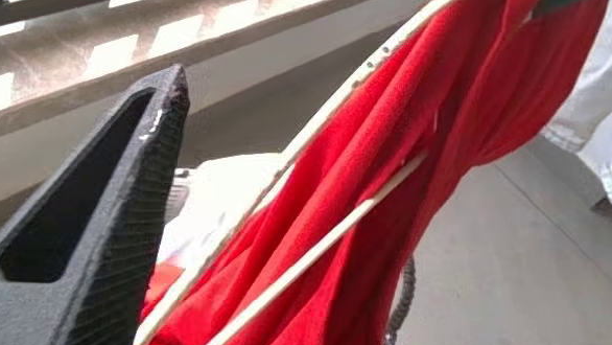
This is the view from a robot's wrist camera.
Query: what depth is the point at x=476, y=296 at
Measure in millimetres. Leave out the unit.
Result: 1253
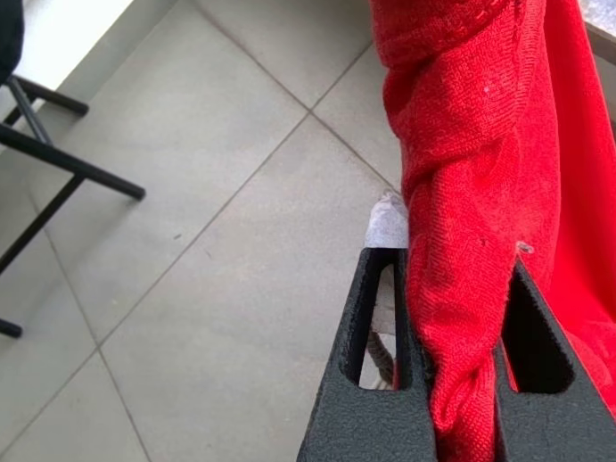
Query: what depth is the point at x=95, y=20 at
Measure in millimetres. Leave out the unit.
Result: 1409
